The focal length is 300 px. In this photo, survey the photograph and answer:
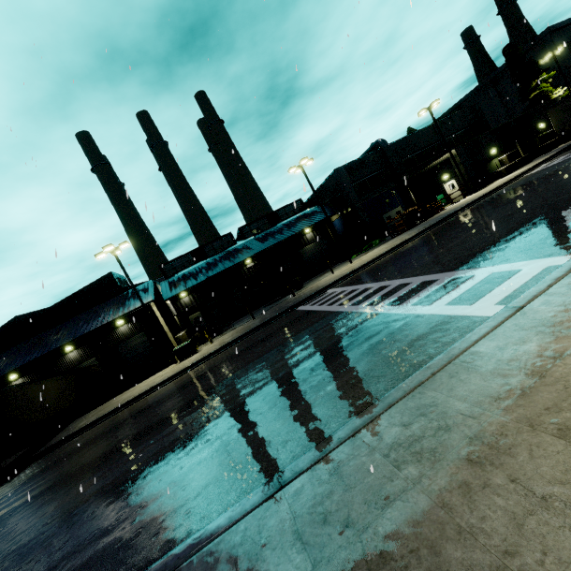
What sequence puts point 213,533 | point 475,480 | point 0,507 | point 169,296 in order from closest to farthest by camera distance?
1. point 475,480
2. point 213,533
3. point 0,507
4. point 169,296

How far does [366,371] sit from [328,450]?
2.67 m

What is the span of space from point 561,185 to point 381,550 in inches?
731

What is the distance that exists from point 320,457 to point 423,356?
9.96 feet

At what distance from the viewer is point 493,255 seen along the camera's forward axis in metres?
9.72

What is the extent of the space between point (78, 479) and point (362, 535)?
10.7 m

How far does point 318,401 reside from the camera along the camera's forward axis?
6.44m

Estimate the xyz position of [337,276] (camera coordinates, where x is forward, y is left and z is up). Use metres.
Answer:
(23.12, -4.01, 0.69)

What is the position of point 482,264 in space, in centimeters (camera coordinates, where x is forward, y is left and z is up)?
(941, -618, 66)

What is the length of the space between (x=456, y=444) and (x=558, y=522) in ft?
3.61

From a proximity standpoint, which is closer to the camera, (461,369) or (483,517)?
(483,517)

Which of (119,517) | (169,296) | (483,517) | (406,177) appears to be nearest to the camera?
(483,517)

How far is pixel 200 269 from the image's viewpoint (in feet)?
119

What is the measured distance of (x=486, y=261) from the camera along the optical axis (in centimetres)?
949

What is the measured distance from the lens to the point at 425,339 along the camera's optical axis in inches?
261

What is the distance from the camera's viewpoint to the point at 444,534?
2.54 meters

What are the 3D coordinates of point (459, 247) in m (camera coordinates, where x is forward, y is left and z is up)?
(13.10, -7.59, 1.66)

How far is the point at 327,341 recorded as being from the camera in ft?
33.0

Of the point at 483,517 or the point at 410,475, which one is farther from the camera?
the point at 410,475

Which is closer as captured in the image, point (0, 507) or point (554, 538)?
point (554, 538)

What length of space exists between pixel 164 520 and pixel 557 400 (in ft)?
19.9

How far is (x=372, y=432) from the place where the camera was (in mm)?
4191

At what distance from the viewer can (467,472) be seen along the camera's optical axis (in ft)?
9.67
